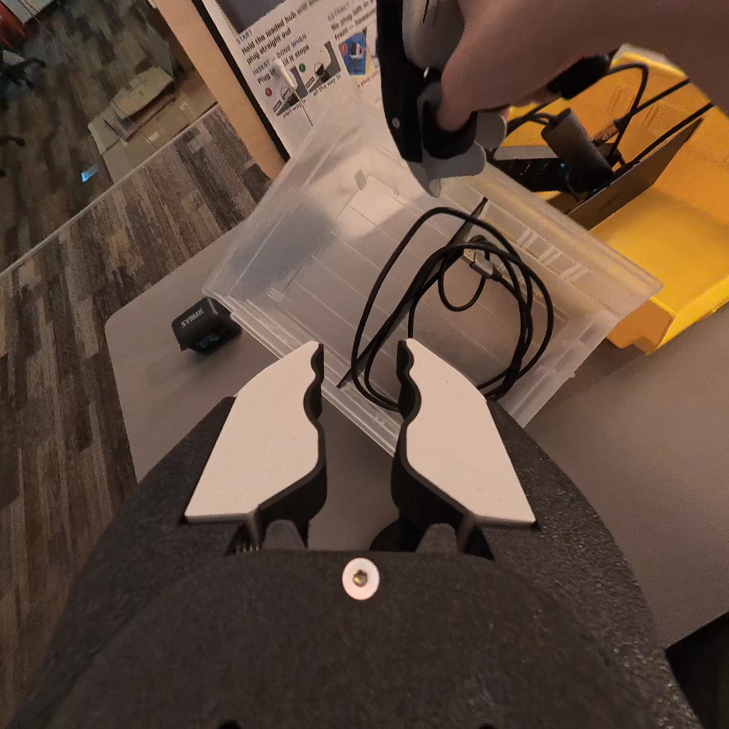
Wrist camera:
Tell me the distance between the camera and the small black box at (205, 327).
approximately 43.8 centimetres

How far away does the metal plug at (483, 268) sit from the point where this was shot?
approximately 27.5 centimetres

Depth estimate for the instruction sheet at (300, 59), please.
approximately 30.4 centimetres

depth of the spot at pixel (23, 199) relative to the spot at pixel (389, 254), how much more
approximately 224.1 centimetres

